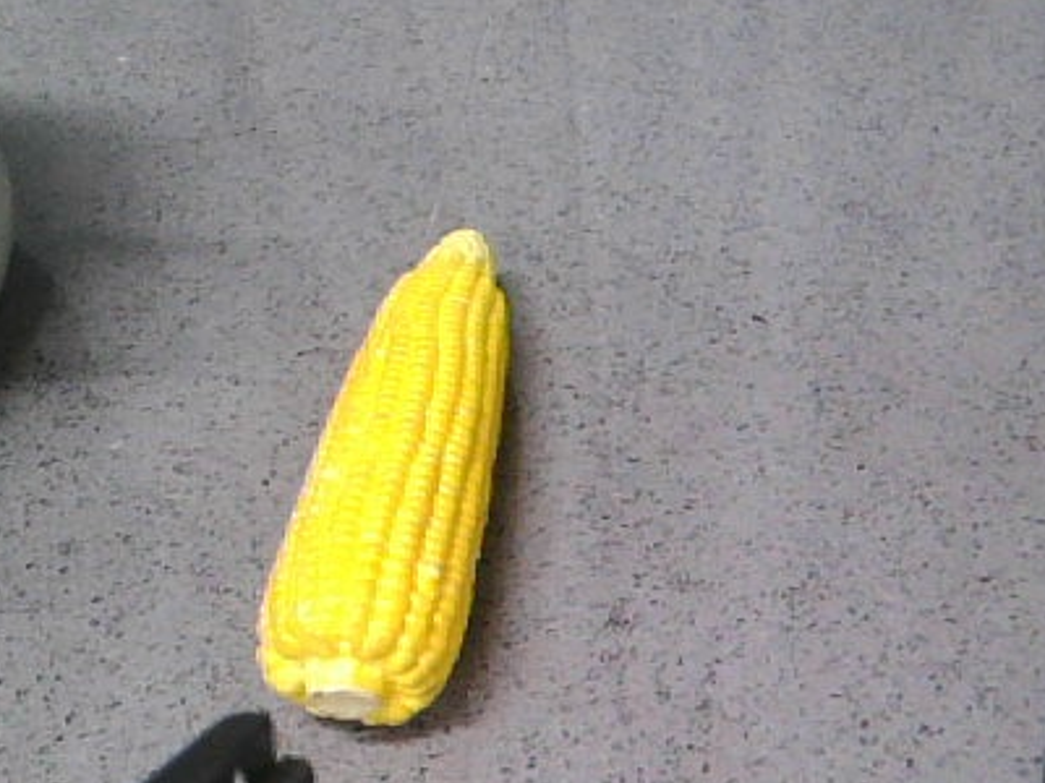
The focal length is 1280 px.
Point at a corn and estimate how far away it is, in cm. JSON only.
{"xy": [372, 578], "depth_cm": 31.5}
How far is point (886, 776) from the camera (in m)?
0.326
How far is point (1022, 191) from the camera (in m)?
0.495
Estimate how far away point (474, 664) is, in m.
0.352
